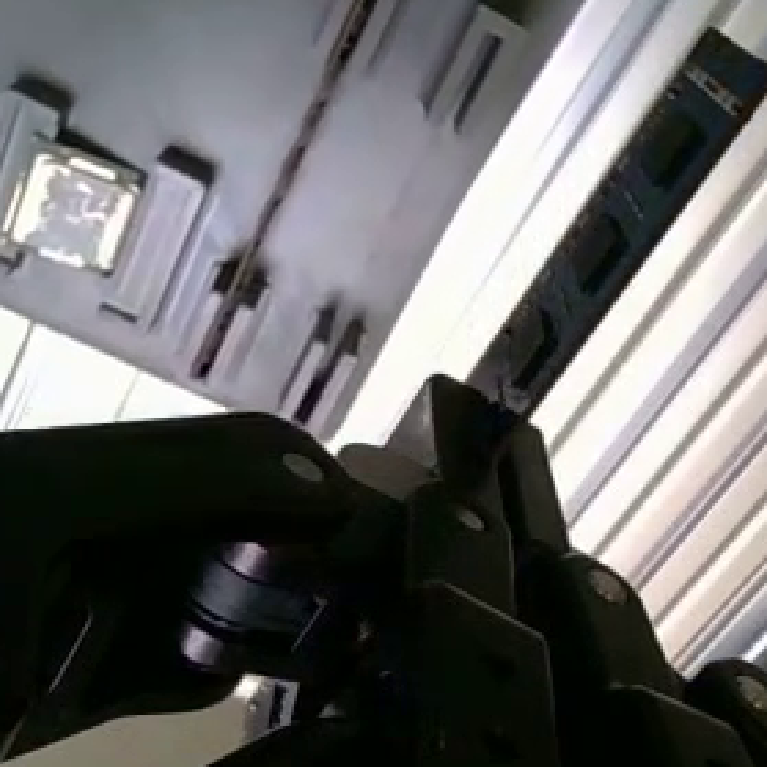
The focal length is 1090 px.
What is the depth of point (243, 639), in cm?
10.4
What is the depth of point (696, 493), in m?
0.400
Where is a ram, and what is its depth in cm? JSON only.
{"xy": [630, 207], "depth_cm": 13.8}
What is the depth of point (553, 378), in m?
0.148
